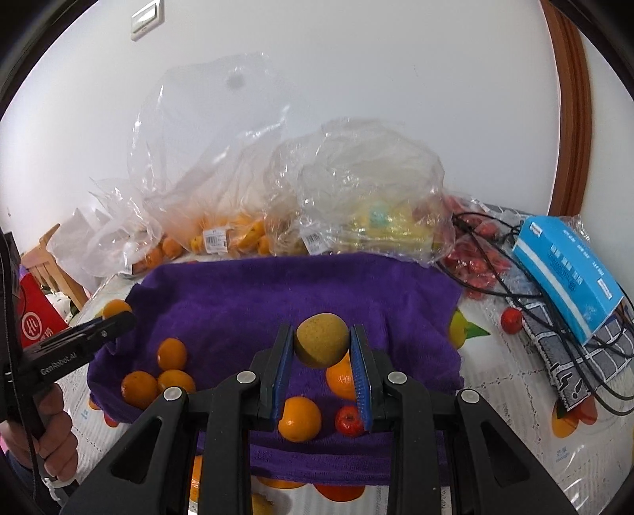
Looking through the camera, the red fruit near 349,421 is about 14.0 centimeters away.
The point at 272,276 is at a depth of 27.9 centimeters.
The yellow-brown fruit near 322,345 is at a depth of 10.5 centimeters.
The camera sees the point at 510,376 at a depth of 15.2 centimeters.
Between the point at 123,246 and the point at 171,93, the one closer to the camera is the point at 171,93.
